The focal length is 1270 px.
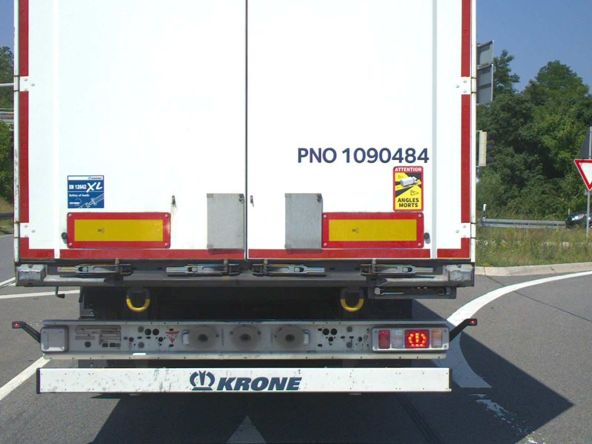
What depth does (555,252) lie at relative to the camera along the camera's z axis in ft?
88.4

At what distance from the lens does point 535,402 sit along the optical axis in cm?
964

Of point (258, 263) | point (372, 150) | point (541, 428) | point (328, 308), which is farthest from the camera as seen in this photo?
point (328, 308)

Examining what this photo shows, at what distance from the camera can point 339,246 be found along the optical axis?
698cm

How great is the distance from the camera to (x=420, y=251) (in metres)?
7.05

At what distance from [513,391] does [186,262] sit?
4144 millimetres

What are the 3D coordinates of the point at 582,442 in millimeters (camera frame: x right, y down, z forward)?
(1796, 1372, 7974)

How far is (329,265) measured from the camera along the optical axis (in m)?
6.97

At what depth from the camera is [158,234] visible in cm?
693

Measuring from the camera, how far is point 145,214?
7.35 meters

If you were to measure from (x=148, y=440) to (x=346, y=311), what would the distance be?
1919 mm

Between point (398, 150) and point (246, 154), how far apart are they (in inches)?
35.4

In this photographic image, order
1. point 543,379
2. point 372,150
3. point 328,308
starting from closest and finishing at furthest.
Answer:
point 372,150
point 328,308
point 543,379

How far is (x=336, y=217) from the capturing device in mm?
7294

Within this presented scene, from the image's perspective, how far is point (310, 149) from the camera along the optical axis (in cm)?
715

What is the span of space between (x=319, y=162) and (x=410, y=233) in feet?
2.18

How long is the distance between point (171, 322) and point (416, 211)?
9.29 feet

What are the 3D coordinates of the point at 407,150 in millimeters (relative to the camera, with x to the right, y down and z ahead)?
(652, -415, 7394)

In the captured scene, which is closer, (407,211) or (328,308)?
(407,211)

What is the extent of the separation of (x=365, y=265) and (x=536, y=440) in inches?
77.5

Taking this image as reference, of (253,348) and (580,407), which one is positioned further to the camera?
(580,407)

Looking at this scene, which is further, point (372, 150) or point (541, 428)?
point (541, 428)

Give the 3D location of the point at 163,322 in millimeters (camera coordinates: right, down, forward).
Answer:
(-929, 698, 8877)
